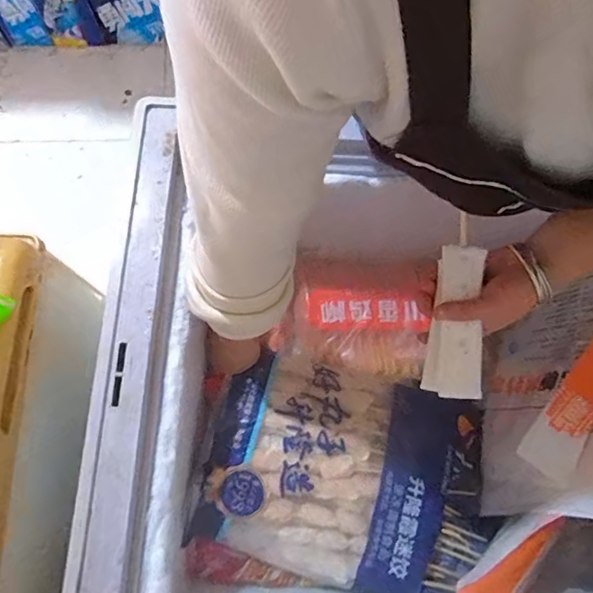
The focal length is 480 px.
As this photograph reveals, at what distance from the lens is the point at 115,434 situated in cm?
43.4

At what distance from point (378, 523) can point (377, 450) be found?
81 mm

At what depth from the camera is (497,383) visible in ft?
2.132

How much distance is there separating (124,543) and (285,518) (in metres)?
0.190

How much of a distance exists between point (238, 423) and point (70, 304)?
23.6cm

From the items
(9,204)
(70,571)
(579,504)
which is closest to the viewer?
(70,571)

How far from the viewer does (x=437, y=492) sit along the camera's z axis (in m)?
0.600

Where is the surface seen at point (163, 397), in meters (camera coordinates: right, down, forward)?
(-0.131, 0.099, 0.466)

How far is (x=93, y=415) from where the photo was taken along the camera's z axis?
0.434m

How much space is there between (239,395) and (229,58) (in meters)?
0.456

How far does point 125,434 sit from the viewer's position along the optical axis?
0.439m

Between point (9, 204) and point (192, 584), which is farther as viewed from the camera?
point (9, 204)

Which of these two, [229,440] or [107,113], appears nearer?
[229,440]

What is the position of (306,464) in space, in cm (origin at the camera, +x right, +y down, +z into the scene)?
(1.1, 19.6, 56.1)

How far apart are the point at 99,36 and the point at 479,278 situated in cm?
141.7

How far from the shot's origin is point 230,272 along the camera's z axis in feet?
1.294

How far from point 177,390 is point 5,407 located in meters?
0.149

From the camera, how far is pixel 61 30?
1.364 m

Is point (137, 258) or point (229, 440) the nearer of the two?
point (137, 258)

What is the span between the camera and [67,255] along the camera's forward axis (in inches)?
49.06

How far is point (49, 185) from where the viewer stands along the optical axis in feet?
4.287

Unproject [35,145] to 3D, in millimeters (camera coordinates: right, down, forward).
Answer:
(-743, -431, 1346)

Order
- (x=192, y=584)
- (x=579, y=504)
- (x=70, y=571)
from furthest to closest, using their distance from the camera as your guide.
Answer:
1. (x=192, y=584)
2. (x=579, y=504)
3. (x=70, y=571)
